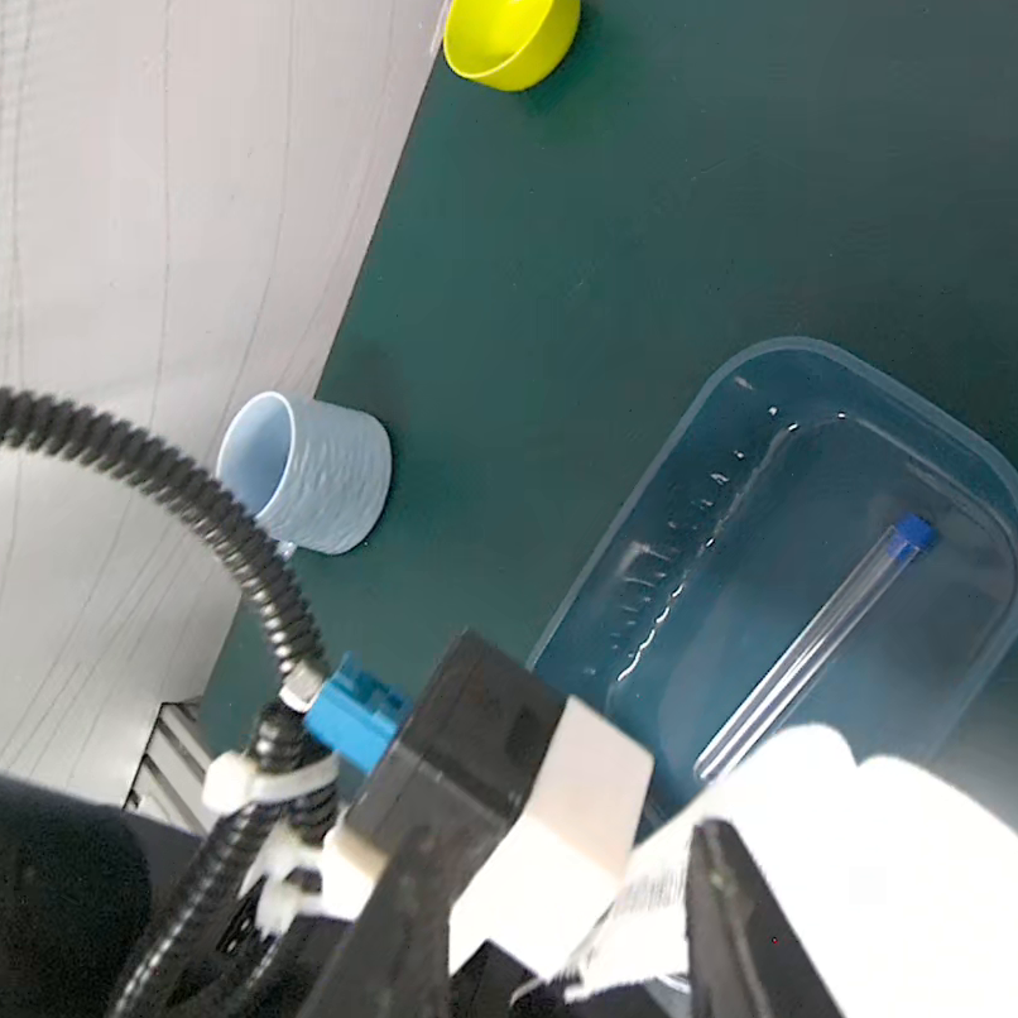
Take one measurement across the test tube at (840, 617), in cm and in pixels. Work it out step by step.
True span ≈ 15.8 cm
Edges: (702, 779), (924, 519)
Span in pixels = √((924 − 702)² + (779 − 519)²) = 342 px
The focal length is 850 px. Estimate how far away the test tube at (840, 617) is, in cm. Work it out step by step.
Distance = focal length × true span ÷ span in pixels = 850 × 15.8 ÷ 342 = 39.3 cm
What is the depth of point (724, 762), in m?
0.413
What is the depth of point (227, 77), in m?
0.648
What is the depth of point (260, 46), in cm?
66.0
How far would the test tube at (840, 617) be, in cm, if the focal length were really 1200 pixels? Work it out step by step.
Distance = focal length × true span ÷ span in pixels = 1200 × 15.8 ÷ 342 = 55.4 cm
